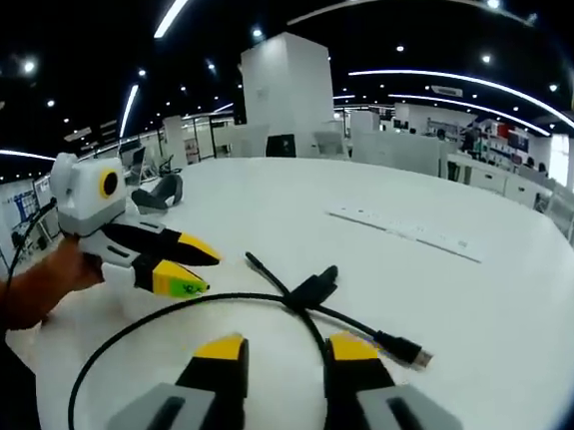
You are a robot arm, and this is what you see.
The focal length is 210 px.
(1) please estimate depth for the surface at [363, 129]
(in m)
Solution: 2.153m, roughly.
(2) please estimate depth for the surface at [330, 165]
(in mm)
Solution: I'd estimate 904mm.
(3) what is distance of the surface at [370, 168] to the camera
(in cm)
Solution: Roughly 81.7cm.
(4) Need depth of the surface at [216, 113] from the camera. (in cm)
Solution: I'd say 544.4cm.
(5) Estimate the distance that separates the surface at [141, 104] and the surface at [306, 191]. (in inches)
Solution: It comes to 222.1in.
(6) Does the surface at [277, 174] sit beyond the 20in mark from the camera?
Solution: Yes.
